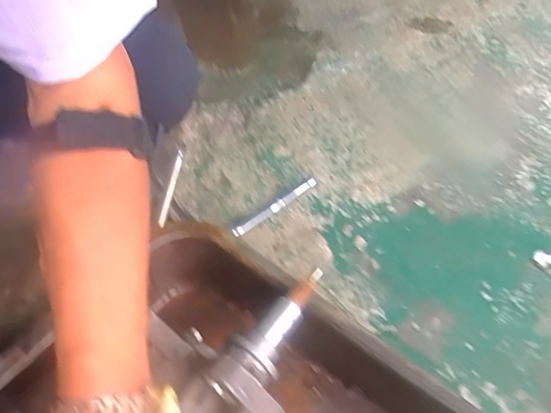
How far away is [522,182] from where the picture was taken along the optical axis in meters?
0.728

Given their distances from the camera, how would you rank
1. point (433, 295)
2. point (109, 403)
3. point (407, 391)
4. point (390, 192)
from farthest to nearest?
point (390, 192)
point (433, 295)
point (407, 391)
point (109, 403)

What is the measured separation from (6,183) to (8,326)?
182mm

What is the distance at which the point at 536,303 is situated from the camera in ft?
1.953

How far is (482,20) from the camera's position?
1006mm

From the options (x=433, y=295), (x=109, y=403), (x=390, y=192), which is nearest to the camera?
(x=109, y=403)

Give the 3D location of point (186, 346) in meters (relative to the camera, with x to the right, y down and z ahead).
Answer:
(-0.069, 0.110, 0.362)

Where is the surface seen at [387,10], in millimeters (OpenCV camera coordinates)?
(253, -443, 1046)

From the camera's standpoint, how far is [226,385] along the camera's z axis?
29.8cm

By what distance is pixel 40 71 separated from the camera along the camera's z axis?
10.41 inches

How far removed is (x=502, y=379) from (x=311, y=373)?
0.218m

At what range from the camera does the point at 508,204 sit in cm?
69.5

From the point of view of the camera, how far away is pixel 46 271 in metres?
0.278

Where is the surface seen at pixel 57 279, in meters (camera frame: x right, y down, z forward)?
(-0.128, 0.043, 0.273)

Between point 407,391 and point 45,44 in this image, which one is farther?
point 407,391

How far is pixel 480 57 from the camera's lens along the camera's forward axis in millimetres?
940

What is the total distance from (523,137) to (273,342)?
625 millimetres

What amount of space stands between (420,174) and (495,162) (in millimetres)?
135

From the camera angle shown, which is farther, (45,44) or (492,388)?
(492,388)

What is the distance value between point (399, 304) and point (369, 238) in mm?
103

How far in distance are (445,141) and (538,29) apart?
541mm

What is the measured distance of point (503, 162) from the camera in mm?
757

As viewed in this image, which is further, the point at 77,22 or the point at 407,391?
the point at 407,391
